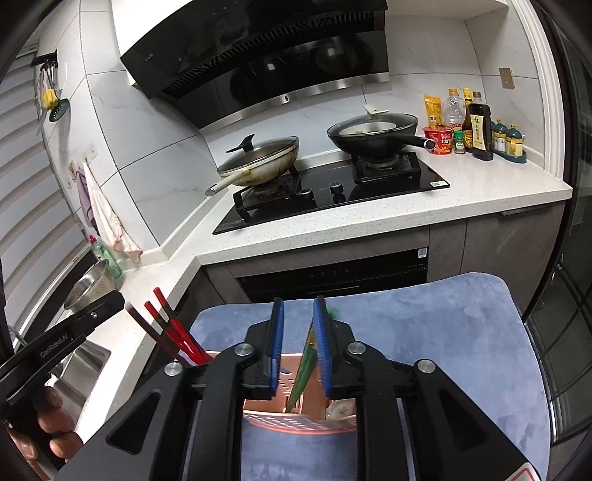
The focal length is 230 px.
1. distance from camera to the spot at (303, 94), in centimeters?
79.5 centimeters
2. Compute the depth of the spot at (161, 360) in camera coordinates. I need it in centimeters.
45.8 centimeters
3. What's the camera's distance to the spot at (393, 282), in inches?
25.5 inches
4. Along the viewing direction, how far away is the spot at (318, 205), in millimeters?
662 millimeters
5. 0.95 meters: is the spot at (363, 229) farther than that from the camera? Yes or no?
No
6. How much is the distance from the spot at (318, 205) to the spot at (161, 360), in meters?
0.612 meters
